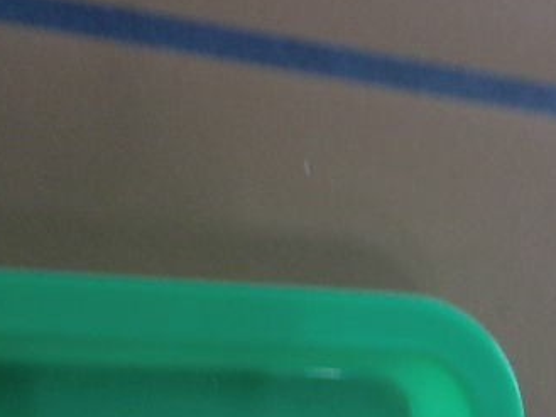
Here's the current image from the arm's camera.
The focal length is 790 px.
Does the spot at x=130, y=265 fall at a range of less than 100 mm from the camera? no
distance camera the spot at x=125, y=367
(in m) roughly 0.215 m
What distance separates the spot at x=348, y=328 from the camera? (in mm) roughly 211 mm
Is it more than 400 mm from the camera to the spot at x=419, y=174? no
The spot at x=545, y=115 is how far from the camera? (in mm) roughly 247 mm
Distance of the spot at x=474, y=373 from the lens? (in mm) roughly 216 mm
